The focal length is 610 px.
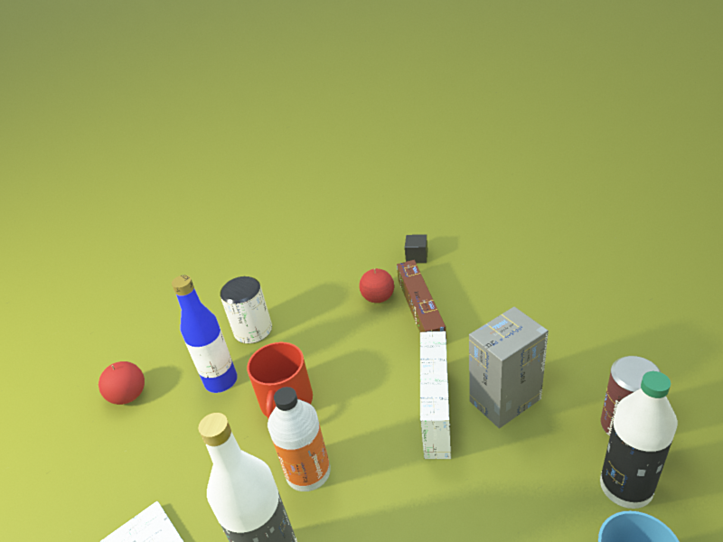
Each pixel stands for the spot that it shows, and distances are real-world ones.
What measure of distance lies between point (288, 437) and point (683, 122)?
1.356m

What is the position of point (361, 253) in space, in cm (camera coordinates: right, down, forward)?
(-0.1, -3.8, 132.1)

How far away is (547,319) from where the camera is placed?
1106 mm

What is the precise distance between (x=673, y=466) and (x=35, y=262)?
137.3 centimetres

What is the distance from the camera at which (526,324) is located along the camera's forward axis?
88.9 centimetres

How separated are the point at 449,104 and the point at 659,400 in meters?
1.301

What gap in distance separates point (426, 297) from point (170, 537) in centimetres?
56.9

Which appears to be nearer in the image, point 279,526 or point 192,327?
point 279,526

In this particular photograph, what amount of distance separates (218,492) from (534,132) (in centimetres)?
130.6

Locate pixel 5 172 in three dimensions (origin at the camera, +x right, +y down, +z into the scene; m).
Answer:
(-1.067, -0.297, 1.834)

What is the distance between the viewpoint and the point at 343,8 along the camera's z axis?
2.698 metres

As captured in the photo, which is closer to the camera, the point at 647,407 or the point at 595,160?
the point at 647,407

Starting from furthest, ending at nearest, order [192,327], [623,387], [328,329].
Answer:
[328,329] > [192,327] > [623,387]

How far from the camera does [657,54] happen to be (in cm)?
193.3

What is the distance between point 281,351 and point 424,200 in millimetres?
593

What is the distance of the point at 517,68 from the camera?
1980mm

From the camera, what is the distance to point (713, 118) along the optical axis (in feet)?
5.201

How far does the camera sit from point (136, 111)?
6.807ft

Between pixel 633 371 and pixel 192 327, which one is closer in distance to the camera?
pixel 633 371

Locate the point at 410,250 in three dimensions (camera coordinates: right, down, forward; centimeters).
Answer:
(10.1, -4.2, 125.2)

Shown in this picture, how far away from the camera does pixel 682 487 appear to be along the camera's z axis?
834mm

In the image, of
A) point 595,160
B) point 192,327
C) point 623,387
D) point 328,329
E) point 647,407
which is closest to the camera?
point 647,407

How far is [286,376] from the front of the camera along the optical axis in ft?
3.487
